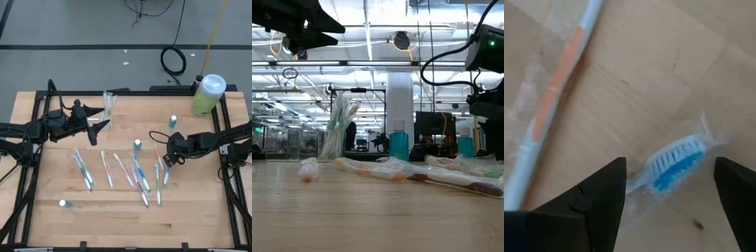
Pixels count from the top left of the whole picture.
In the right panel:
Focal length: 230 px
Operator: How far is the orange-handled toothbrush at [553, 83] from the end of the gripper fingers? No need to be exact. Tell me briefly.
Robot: From the end effector fingertips to the orange-handled toothbrush at [553, 83] it is 8 centimeters.
